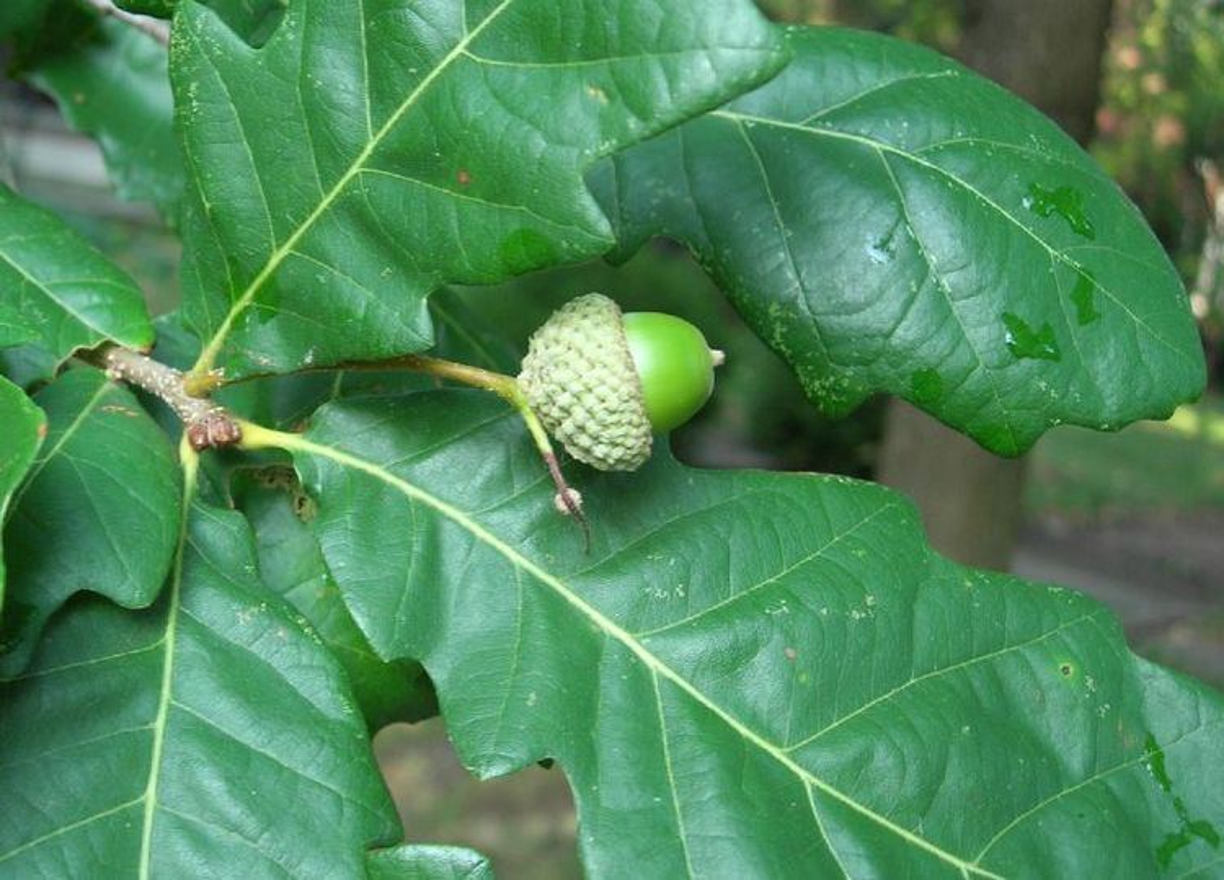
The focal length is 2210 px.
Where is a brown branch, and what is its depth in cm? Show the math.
Pixel: (173, 394)
Edges: (105, 348), (235, 443)
Apparent span = √((235 − 105)² + (443 − 348)²) = 161 px
Real span ≈ 2.1 cm
Distance = focal length × real span / apparent span = 2210 × 2.1 / 161 = 28.8 cm
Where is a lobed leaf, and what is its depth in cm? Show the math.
Pixel: (919, 244)
Edges: (665, 136), (1203, 371)
Apparent span = √((1203 − 665)² + (371 − 136)²) = 587 px
Real span ≈ 7.9 cm
Distance = focal length × real span / apparent span = 2210 × 7.9 / 587 = 29.7 cm
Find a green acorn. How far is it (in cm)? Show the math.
Pixel: (616, 379)
Edges: (519, 384), (712, 374)
Apparent span = √((712 − 519)² + (384 − 374)²) = 193 px
Real span ≈ 2.4 cm
Distance = focal length × real span / apparent span = 2210 × 2.4 / 193 = 27.5 cm
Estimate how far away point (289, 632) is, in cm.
27.8
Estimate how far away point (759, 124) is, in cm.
31.0
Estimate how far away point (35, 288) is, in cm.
30.0
